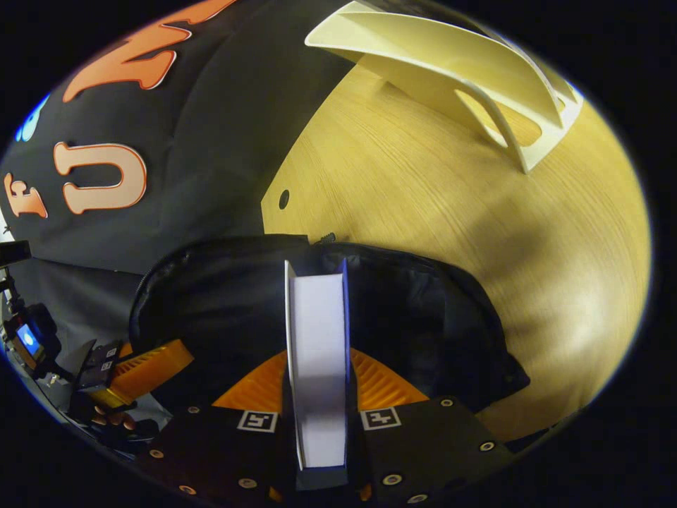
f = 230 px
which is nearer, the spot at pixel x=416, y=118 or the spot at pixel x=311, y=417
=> The spot at pixel x=311, y=417, I think.
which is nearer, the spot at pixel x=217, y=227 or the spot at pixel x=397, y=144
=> The spot at pixel x=397, y=144, I think.
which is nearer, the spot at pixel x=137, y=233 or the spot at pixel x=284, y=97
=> The spot at pixel x=284, y=97, I think.
